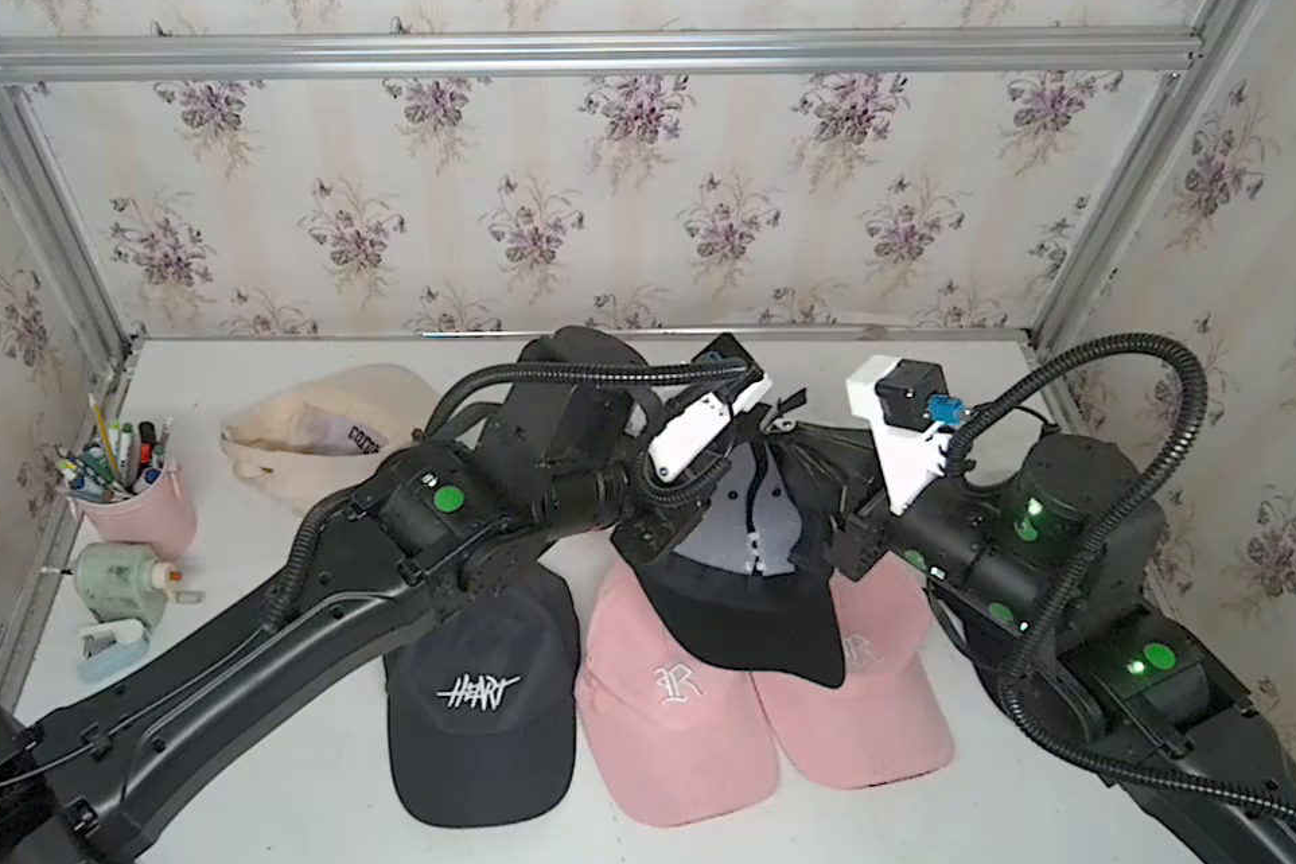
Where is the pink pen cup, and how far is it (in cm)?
(121, 479), 99.1 cm
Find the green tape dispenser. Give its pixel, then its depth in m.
(119, 582), 0.925 m
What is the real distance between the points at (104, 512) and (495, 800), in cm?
46.6
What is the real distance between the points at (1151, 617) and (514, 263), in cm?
82.8
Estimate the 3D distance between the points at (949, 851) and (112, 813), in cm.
71.0
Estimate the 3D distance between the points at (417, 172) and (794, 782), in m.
0.752
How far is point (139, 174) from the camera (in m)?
1.095
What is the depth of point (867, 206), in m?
1.166
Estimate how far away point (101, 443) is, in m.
0.978
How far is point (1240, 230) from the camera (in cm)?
95.8
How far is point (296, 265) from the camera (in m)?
1.194
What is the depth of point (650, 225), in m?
1.170
